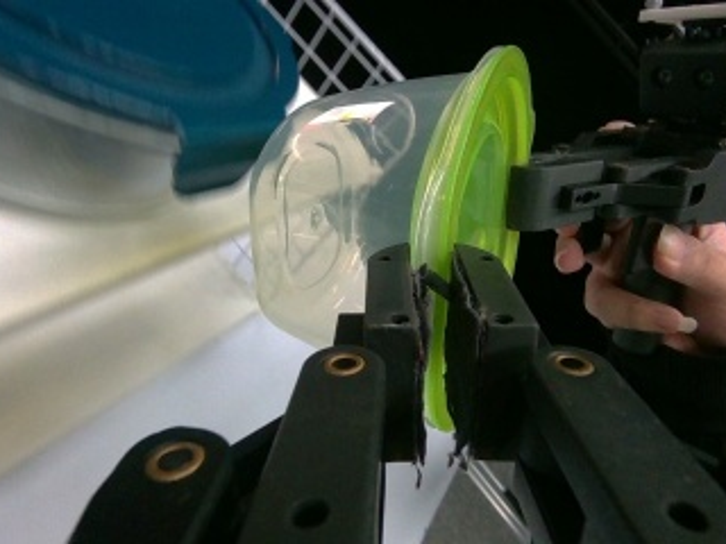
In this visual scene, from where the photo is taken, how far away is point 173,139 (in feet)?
0.464

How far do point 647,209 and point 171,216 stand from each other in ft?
1.294

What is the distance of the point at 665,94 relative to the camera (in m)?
0.218

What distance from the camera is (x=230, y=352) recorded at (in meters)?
0.430

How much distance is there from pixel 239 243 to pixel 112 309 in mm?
161

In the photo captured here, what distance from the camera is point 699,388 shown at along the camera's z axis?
26.5 centimetres

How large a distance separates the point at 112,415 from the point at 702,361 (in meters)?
0.369

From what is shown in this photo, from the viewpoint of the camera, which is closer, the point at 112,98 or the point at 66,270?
the point at 112,98

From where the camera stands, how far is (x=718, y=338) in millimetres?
248

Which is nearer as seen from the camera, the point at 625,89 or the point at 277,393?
the point at 277,393

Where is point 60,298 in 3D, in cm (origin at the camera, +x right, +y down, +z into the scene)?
(-21.3, 1.8, 35.5)

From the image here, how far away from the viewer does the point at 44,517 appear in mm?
290

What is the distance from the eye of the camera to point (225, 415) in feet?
1.290

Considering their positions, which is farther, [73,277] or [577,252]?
[73,277]

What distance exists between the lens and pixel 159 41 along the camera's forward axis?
16.1cm

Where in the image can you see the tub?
(334,214)

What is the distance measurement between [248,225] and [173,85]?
38.9 cm

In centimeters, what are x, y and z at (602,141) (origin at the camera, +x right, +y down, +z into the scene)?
(11.5, -6.3, 23.1)
